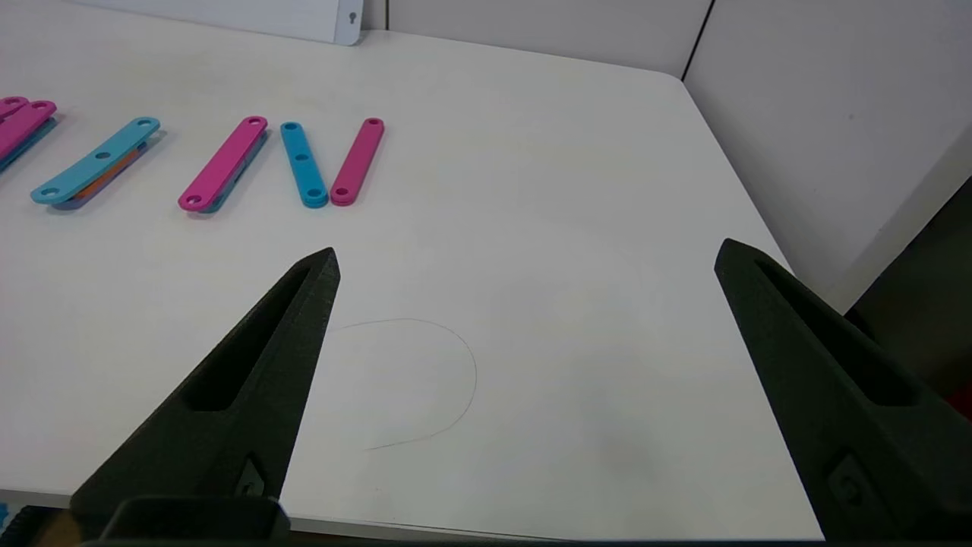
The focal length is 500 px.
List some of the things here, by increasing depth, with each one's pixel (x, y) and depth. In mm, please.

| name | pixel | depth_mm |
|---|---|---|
| blue plastic strip | [64, 186] | 317 |
| pink plastic strip | [209, 183] | 341 |
| blue plastic strip | [313, 193] | 359 |
| pink plastic strip | [345, 188] | 363 |

